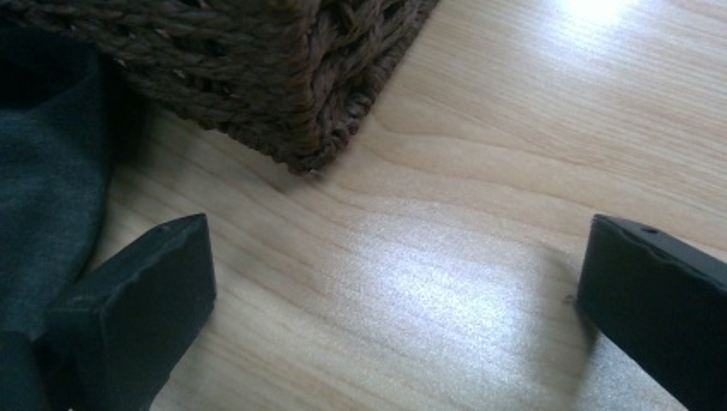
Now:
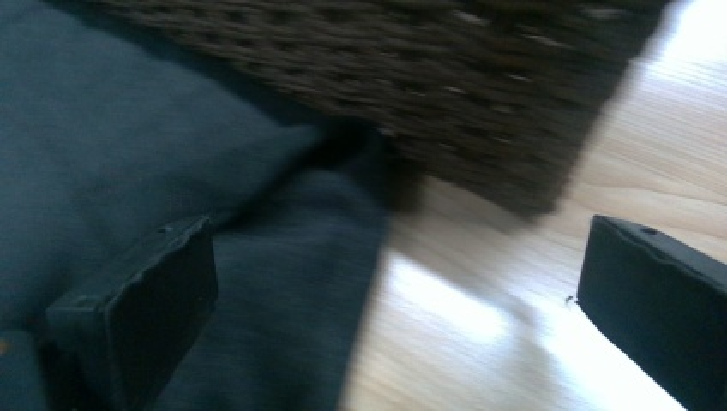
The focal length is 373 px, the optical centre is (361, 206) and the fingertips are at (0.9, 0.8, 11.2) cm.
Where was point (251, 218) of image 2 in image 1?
out of view
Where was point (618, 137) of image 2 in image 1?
[430, 79]
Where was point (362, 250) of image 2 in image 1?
[71, 219]
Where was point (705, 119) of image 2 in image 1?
[522, 60]
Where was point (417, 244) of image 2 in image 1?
[174, 211]
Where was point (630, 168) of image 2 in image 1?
[439, 114]
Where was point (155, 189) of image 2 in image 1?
out of view
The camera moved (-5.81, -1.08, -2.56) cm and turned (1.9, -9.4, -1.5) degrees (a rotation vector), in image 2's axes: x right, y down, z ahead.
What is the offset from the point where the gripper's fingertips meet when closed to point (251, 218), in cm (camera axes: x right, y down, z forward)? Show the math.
Same point in image 1: out of view, so can't triangulate
Depth by eye: about 13.7 cm
Right of the camera = (x - centre x) * depth / focal length = (251 - 361) * 13.7 / 373 = -4.0 cm
Down from the camera = (y - centre y) * depth / focal length = (218 - 206) * 13.7 / 373 = 0.4 cm
From the fingertips = (right, down, depth) - fingertips = (-4.0, 0.4, 13.7) - (0.9, 0.8, 11.2) = (-4.9, -0.4, 2.5) cm
Would closing now pinch that exact spot? no
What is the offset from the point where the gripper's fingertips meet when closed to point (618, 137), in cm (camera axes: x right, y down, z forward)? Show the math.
Same point in image 1: (430, 79)
Lens distortion: small
Corrected for the turn = (430, 79) rotated by (-1.9, 9.4, 1.5) degrees = (498, 90)
Disparity in x = 498 - 618 = -120 px
Pixels from centre = 498 - 361 = 137 px
Depth = (focal length * move right - pixels from centre * move ahead) / disparity = (373 * (-5.81) - 137 * (-2.56)) / (-120) = (-2167.13 - (-350.72)) / (-120) = -1816.41 / (-120) = 15.1 cm
Right of the camera = (x - centre x) * depth / focal length = (618 - 361) * 15.1 / 373 = 10.4 cm
Down from the camera = (y - centre y) * depth / focal length = (137 - 206) * 15.1 / 373 = -2.8 cm
From the fingertips = (right, down, depth) - fingertips = (10.4, -2.8, 15.1) - (0.9, 0.8, 11.2) = (9.5, -3.6, 3.9) cm
Would closing now pinch that exact spot? no
